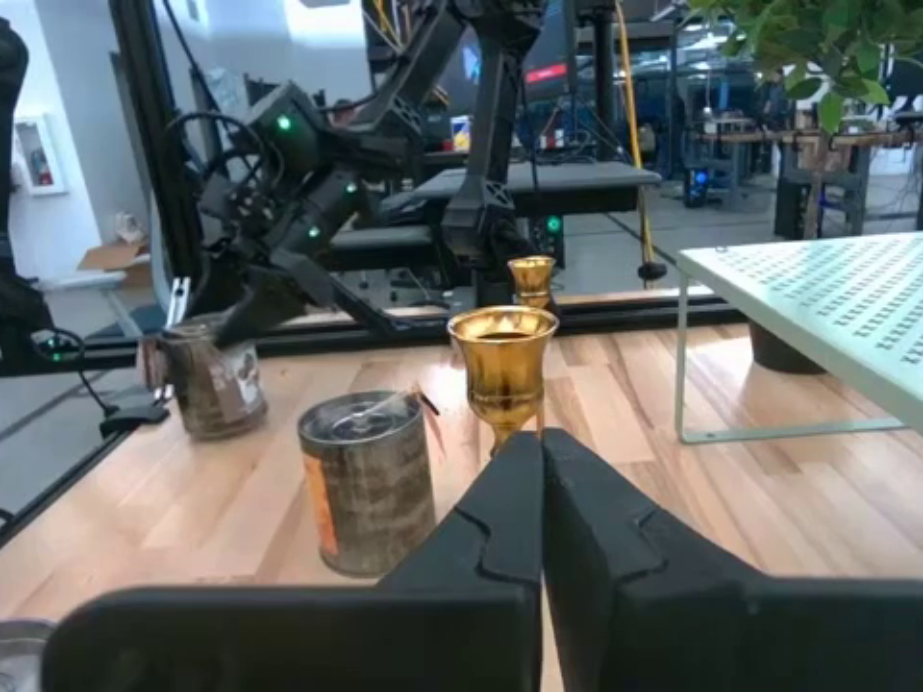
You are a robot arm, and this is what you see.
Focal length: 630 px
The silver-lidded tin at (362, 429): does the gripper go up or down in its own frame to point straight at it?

down

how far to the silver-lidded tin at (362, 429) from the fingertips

25.5 centimeters

